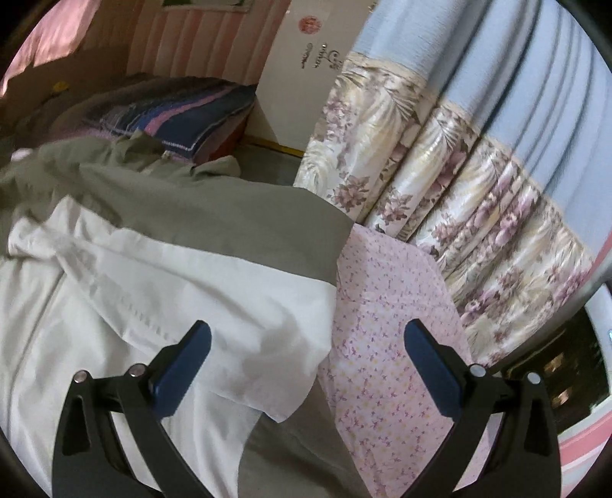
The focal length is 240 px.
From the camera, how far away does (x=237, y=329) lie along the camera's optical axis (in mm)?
146

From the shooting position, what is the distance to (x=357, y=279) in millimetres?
266

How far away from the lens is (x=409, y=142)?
0.286 metres

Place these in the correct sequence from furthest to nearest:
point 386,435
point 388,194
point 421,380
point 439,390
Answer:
point 388,194 > point 421,380 > point 386,435 > point 439,390

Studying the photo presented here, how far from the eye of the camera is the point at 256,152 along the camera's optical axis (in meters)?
2.073

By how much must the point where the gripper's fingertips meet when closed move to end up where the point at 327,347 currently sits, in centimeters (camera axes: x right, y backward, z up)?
(1.5, -4.0, -3.7)

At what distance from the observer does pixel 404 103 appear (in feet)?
0.726

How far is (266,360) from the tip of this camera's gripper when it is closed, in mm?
45

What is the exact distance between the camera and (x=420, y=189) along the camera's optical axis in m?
0.312

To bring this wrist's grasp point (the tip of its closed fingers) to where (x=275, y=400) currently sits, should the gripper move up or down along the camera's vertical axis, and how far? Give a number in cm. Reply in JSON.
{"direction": "down", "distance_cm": 5.9}

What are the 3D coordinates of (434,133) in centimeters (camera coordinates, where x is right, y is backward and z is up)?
(17.3, -25.5, 16.0)

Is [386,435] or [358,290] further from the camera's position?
[358,290]

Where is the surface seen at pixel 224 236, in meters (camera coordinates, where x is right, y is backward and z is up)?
(-0.059, -0.161, 0.011)

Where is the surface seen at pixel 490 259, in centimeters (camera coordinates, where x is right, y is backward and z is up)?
(37.0, -36.6, -1.6)

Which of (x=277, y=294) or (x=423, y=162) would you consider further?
(x=423, y=162)

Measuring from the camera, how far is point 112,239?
0.446 feet

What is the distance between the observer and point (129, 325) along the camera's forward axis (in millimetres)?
123

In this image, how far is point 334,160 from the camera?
0.329 metres

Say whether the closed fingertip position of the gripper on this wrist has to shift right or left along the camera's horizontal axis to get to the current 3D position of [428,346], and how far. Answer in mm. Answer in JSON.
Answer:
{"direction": "right", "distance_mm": 48}

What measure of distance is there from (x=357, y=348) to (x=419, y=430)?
106 mm

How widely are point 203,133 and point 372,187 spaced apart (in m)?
0.986

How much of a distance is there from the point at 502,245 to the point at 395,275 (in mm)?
267

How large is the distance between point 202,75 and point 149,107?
1761mm

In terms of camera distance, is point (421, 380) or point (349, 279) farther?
point (349, 279)

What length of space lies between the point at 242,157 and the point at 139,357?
80.45 inches

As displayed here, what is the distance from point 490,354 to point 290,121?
234.7 cm

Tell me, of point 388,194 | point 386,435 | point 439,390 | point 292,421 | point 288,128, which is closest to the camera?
point 439,390
